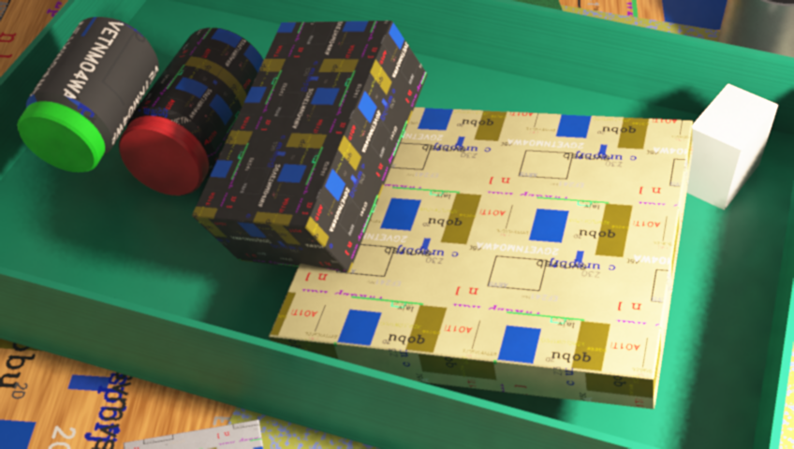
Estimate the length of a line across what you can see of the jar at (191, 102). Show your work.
Actual size ≈ 14.0 cm
Edges: (149, 186), (228, 30)
Apparent size = √((228 - 149)² + (186 - 30)²) = 175 px
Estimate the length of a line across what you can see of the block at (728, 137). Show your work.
Actual size ≈ 8.9 cm
Edges: (702, 199), (748, 92)
Apparent size = √((748 - 702)² + (199 - 92)²) = 116 px
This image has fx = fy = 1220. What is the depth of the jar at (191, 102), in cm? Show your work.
Depth = focal length × actual size / apparent size = 1220 × 14.0 / 175 = 97.6 cm
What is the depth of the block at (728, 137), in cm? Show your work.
Depth = focal length × actual size / apparent size = 1220 × 8.9 / 116 = 93.6 cm
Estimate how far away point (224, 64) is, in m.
0.942
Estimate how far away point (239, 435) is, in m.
0.717
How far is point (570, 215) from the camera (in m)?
0.821
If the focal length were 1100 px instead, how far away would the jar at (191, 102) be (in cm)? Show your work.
Depth = focal length × actual size / apparent size = 1100 × 14.0 / 175 = 88.0 cm
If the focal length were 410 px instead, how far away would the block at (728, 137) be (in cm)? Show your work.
Depth = focal length × actual size / apparent size = 410 × 8.9 / 116 = 31.5 cm
